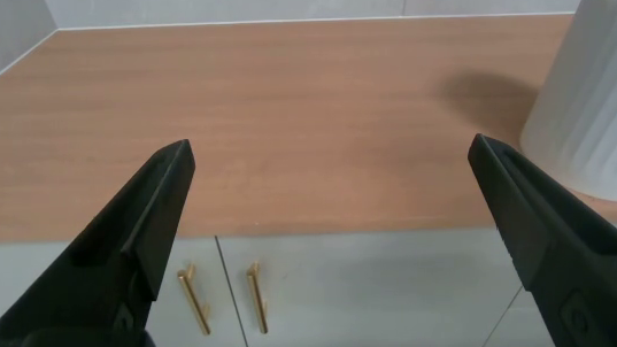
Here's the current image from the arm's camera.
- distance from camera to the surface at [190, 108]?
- about 56.4 centimeters
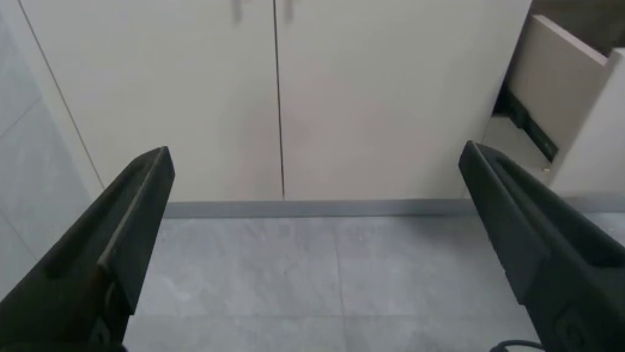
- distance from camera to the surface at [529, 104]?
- about 69.2 centimeters
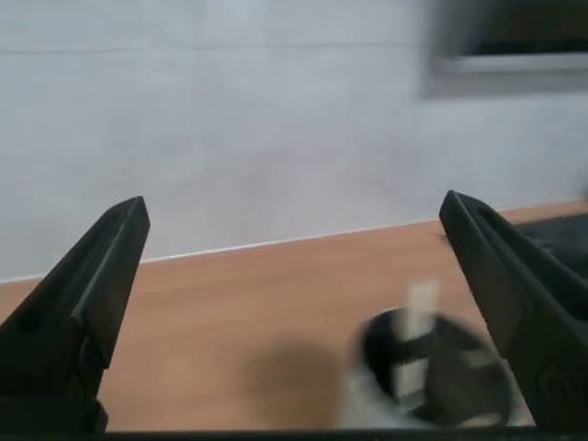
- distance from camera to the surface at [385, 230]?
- about 102.5 centimeters
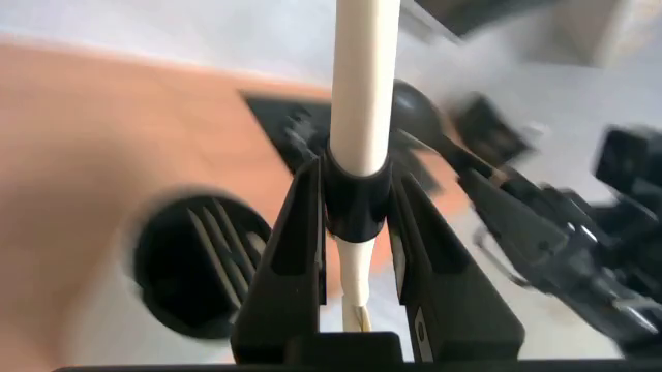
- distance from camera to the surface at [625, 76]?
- about 142.9 centimeters
